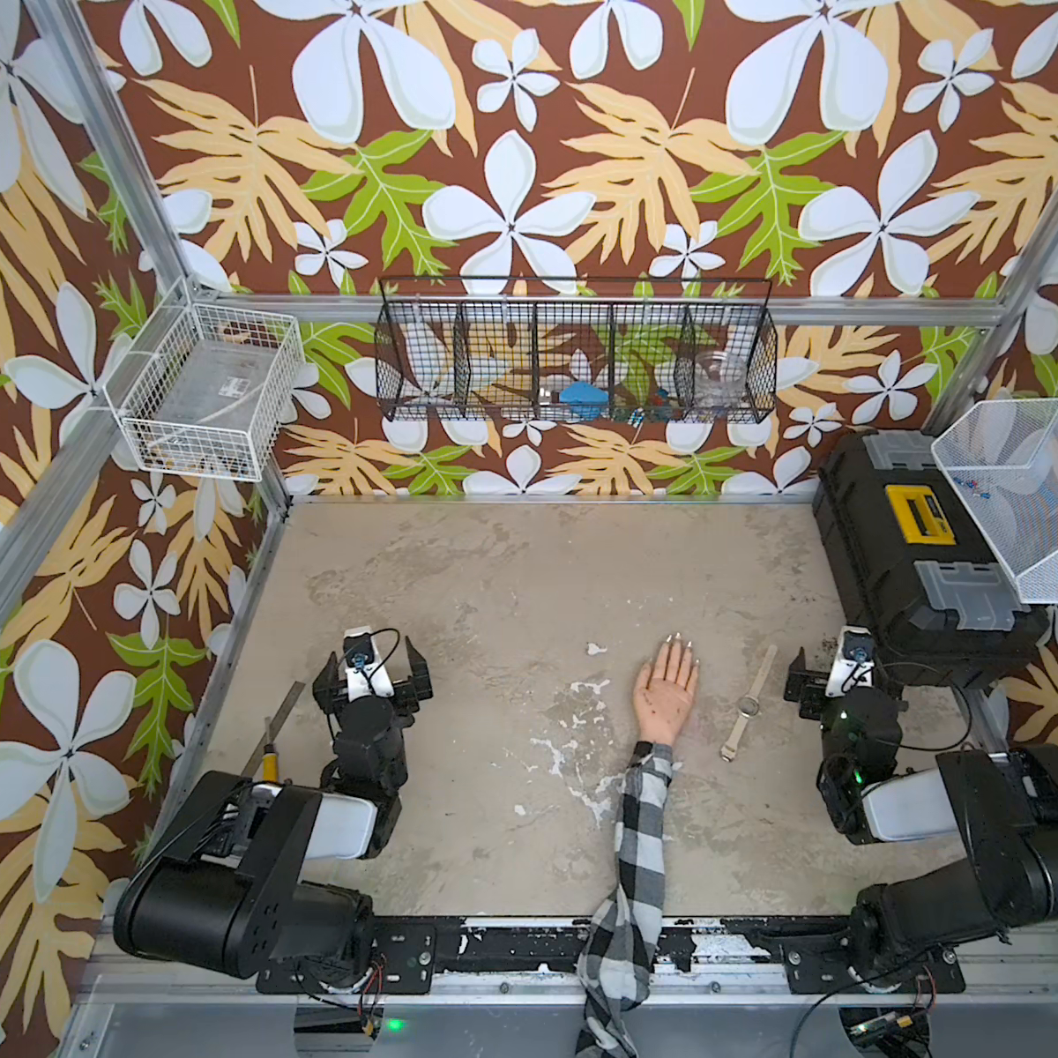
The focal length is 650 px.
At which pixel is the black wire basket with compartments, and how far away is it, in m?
(512, 349), 1.001 m
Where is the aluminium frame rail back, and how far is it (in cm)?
(357, 299), 94.9 cm
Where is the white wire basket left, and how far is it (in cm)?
(204, 392), 86.6 cm
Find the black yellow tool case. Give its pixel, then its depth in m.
(927, 599), 0.869 m
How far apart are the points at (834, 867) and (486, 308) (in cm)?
89.3
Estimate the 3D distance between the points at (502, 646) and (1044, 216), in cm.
96.8
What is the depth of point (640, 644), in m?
1.032
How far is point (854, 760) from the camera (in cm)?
71.4
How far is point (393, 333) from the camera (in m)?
0.956
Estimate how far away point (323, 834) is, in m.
0.558
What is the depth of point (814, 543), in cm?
117.3
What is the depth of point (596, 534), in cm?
119.8
